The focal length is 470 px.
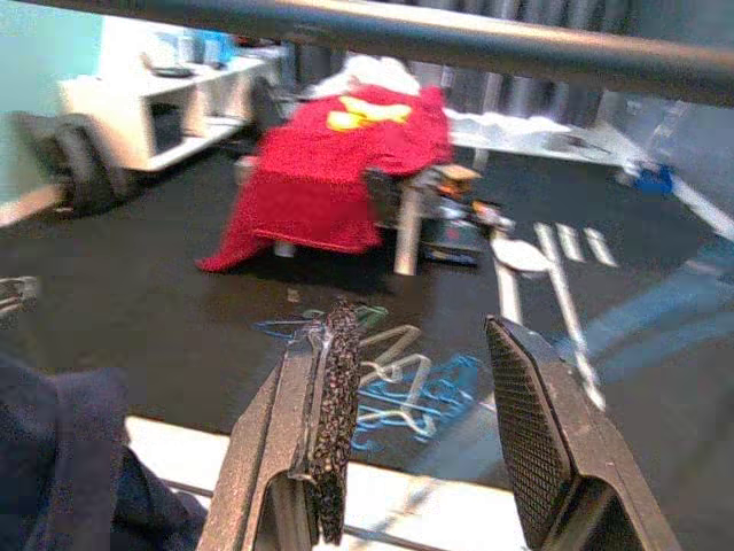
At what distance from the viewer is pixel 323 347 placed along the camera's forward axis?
0.092 metres

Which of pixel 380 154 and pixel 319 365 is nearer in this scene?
pixel 319 365

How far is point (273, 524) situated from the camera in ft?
0.221

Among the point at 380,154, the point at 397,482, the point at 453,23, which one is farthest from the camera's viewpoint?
the point at 380,154

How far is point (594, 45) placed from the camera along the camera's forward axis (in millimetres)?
162

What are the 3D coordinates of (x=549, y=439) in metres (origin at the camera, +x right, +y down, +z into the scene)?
(0.029, 0.027, 0.075)

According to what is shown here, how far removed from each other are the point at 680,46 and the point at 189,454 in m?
1.031

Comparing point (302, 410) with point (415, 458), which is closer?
point (302, 410)

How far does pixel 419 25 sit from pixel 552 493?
0.157 metres

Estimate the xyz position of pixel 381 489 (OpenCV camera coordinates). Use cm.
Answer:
(2.7, 42.9, 92.7)

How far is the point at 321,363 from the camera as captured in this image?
87mm

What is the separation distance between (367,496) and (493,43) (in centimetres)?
91.1

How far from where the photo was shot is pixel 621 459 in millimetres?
70

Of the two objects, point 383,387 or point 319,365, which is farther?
point 383,387

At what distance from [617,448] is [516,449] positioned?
0.063 ft

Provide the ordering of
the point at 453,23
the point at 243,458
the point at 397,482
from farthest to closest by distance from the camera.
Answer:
the point at 397,482 → the point at 453,23 → the point at 243,458

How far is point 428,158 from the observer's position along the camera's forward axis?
135.9 centimetres

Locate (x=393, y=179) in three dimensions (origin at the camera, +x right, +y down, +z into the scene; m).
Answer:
(0.071, -0.248, 1.263)

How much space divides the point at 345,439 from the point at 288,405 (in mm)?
11

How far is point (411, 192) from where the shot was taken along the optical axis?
4.499ft

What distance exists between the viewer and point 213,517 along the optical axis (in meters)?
0.065

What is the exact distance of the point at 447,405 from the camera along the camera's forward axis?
1103 millimetres
